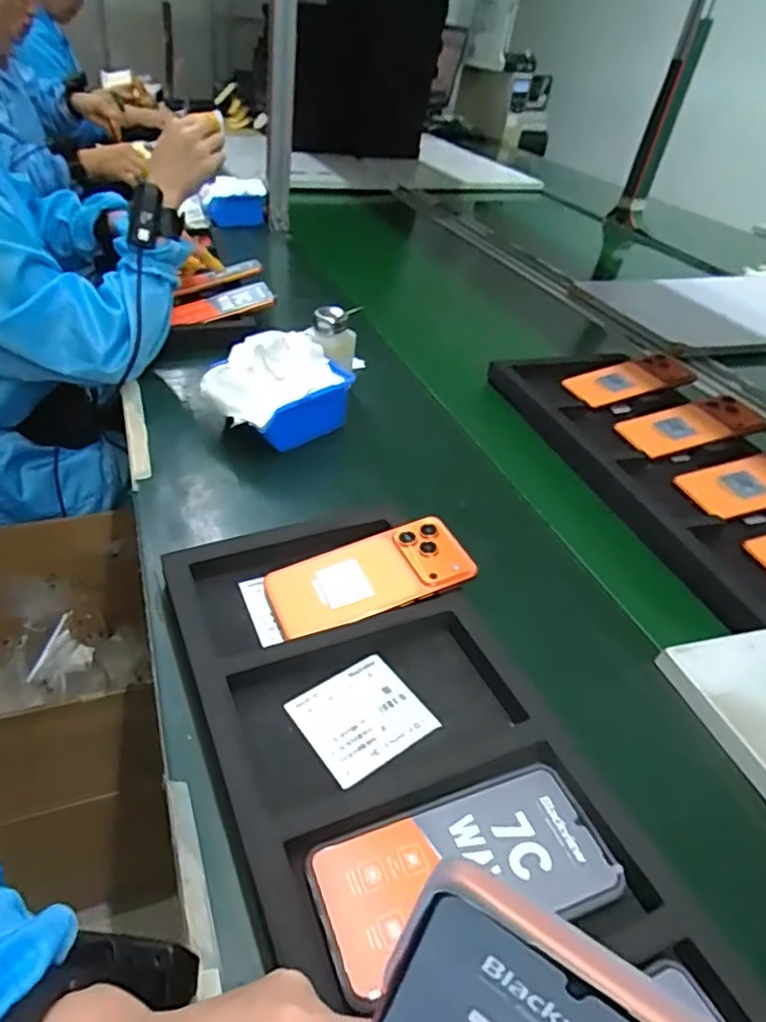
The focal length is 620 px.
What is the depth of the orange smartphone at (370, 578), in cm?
50.9
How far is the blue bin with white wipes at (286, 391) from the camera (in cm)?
71.3
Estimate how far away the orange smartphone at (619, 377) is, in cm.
83.9
